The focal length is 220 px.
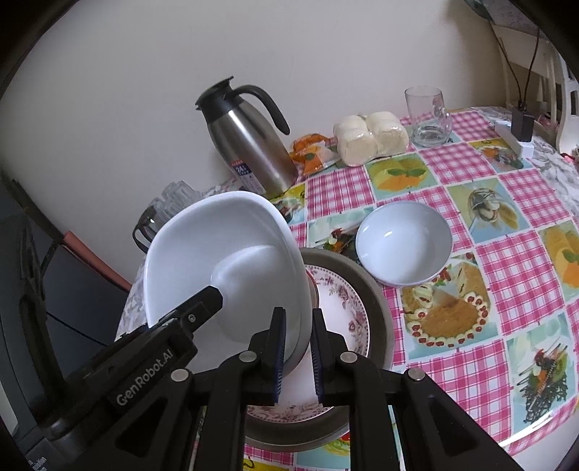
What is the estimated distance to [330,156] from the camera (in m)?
0.429

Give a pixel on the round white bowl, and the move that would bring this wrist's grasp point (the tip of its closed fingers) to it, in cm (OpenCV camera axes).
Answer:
(403, 242), offset (14.0, -5.2, 13.2)

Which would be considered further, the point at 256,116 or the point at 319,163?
the point at 319,163

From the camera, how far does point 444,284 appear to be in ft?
0.731

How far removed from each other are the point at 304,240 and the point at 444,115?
36.2 centimetres

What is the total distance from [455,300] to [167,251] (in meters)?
0.290

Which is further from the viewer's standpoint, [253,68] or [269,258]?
[253,68]

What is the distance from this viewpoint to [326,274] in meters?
0.248

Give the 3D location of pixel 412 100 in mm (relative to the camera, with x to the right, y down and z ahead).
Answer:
(226, -293, 302)

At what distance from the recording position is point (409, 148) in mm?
381

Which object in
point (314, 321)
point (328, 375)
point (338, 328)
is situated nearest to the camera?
point (328, 375)

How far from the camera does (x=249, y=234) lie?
16.3 centimetres

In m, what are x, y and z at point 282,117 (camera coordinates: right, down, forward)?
(-0.020, -0.253, 0.353)

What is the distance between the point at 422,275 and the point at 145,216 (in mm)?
713

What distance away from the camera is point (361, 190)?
0.369 m

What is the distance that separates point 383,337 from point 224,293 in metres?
0.143

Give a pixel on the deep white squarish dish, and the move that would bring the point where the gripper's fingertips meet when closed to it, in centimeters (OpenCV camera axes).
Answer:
(231, 261), offset (-5.1, -3.2, 4.7)

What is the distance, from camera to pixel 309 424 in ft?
0.516

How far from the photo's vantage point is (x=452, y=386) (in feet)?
0.511
